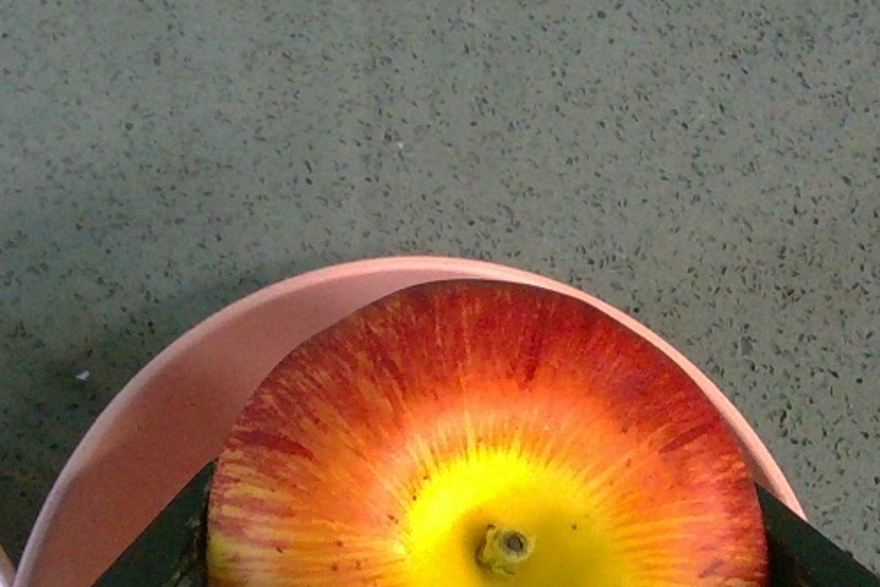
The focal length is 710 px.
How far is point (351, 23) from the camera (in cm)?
24.0
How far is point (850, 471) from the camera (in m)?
0.186
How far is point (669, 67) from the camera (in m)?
0.236
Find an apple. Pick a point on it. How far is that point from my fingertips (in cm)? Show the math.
Where the fingertips would meet: at (452, 470), depth ~ 10.2 cm
Apple: at (484, 513), depth ~ 7.5 cm
Forward = object depth - fingertip depth = 7.5 - 10.2 = -2.7 cm
Right of the fingertips ~ 0.1 cm
Down from the fingertips ~ -0.1 cm
Straight-line distance = sqrt(forward**2 + right**2 + down**2) = sqrt((-2.7)**2 + 0.1**2 + (-0.1)**2) = 2.7 cm
